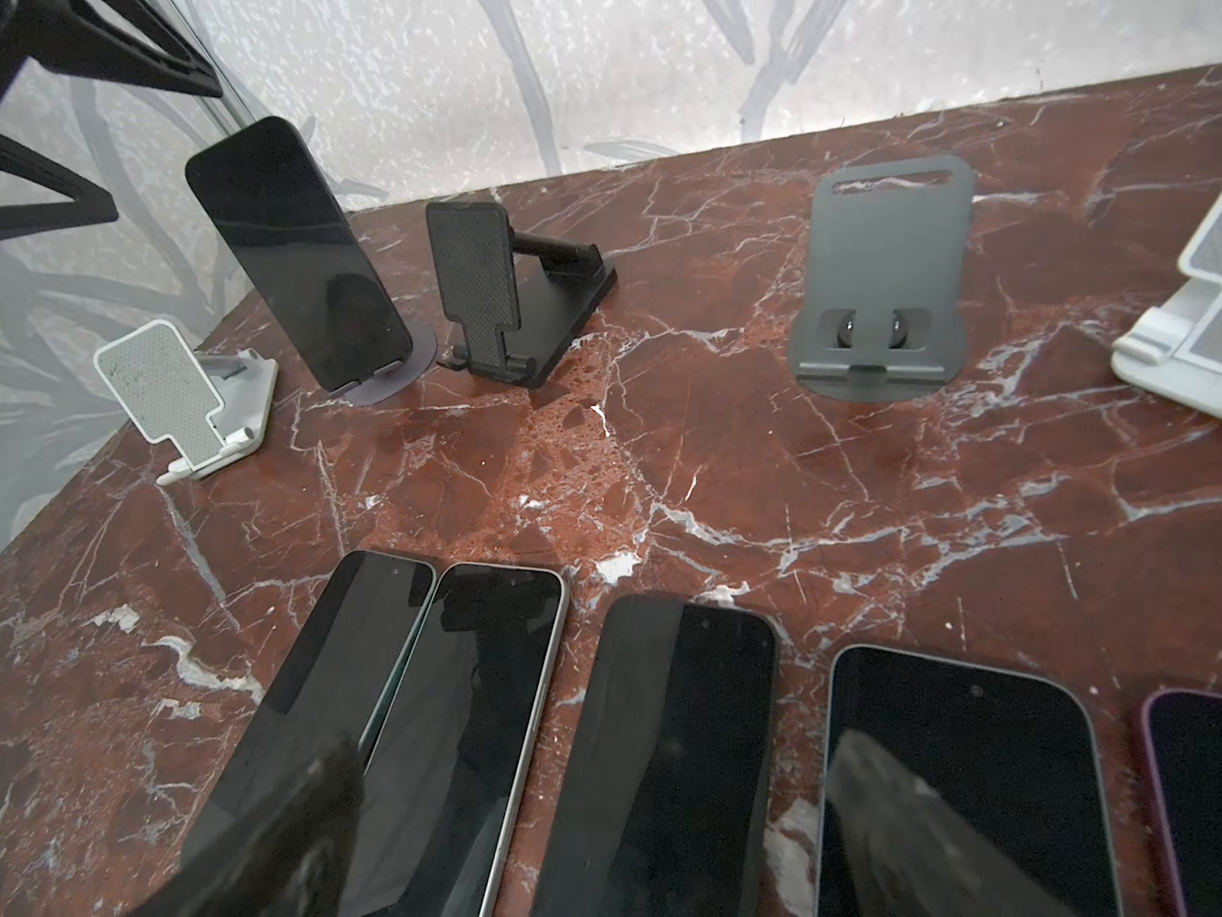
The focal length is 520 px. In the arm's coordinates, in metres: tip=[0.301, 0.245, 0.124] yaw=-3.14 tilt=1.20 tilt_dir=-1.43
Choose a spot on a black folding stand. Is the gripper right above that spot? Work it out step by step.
Black folding stand: at (502, 293)
Spot straight below the gripper: (693, 836)
Error right in the image ~ -0.068 m
Error up in the image ~ 0.247 m
Image right, in the arm's axes = (cos(yaw), sin(yaw)) = (cos(-3.14), sin(-3.14)) = (-1.000, -0.002)
Image up, in the arm's axes = (-sin(yaw), cos(yaw)) = (0.002, -1.000)
Move = error right * image right + error up * image up = -0.068 * (-1.000, -0.002) + 0.247 * (0.002, -1.000) = (0.068, -0.247) m
Goal = tip + move = (0.301, 0.245) + (0.068, -0.247) = (0.369, -0.002) m
Length of the move = sqrt(0.068**2 + (-0.247)**2) = 0.256 m
Lined up (within 0.02 m)? 0.256 >= 0.02, so no
